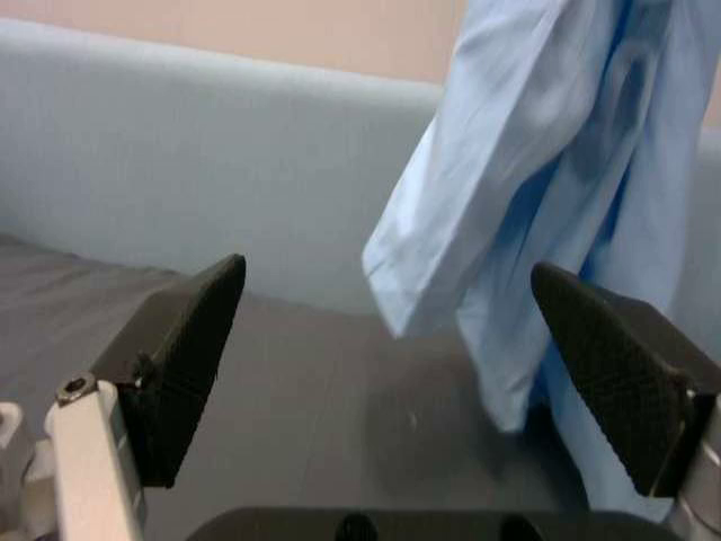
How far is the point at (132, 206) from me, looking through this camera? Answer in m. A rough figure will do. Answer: Around 0.80 m.
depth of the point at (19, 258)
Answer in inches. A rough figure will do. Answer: Depth: 30 in.
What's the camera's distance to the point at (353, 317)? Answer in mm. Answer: It's roughly 742 mm from the lens.
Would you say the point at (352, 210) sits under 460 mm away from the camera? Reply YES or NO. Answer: NO
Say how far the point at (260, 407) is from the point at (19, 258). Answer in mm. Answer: Close to 642 mm.
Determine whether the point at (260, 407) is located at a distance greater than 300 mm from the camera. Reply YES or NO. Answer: YES
